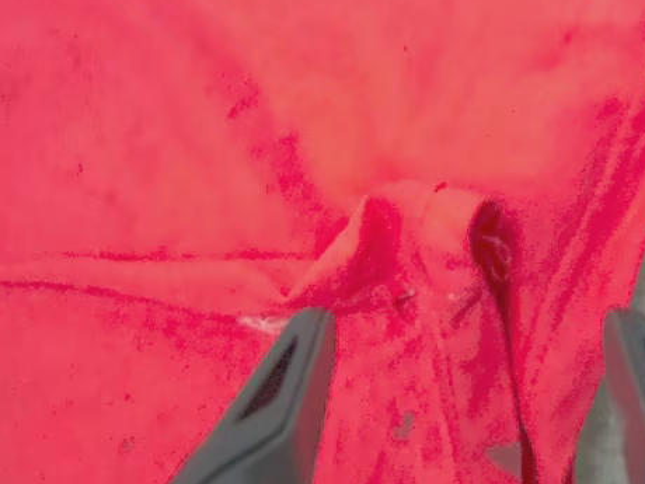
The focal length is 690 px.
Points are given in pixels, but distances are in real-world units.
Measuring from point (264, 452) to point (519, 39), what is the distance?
13.4 cm

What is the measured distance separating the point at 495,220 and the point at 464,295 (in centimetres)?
1.9

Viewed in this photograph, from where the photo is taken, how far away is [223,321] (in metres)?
0.181

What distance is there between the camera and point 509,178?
15.7cm

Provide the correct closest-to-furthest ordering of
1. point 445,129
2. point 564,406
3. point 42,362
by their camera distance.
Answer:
point 564,406, point 445,129, point 42,362

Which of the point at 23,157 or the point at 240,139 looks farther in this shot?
the point at 23,157

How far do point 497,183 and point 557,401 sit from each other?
53 millimetres

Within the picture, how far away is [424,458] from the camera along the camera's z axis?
151 mm

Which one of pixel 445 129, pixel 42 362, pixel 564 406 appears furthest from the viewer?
pixel 42 362

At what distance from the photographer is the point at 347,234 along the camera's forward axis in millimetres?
157

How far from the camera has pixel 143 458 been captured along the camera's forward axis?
0.608ft

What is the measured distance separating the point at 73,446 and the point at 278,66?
0.120 meters

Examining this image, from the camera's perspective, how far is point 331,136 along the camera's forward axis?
0.189 metres

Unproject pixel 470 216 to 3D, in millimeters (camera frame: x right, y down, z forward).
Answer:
(31, -6, 143)

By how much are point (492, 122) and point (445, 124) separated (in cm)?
1.3

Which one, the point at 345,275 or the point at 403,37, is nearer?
the point at 345,275

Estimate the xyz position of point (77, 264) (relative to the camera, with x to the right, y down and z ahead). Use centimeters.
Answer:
(-6.7, 0.7, 20.8)

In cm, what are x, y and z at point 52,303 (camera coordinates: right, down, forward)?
(-7.6, 1.8, 21.3)

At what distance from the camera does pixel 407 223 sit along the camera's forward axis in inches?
6.01

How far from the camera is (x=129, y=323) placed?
198 mm

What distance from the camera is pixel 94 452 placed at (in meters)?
0.194

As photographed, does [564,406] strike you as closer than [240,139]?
Yes

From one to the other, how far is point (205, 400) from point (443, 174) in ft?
0.273
